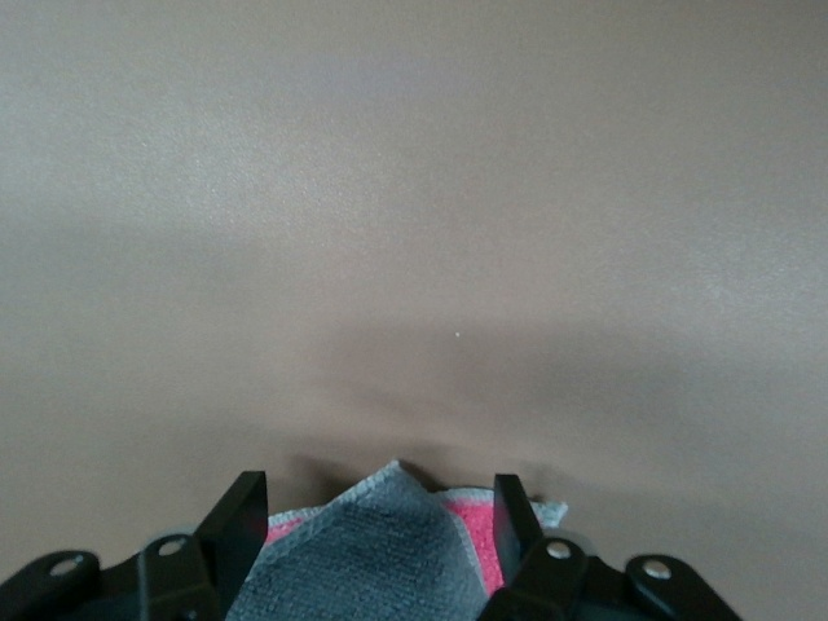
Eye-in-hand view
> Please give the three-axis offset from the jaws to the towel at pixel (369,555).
4 mm left; 16 mm down; 8 mm back
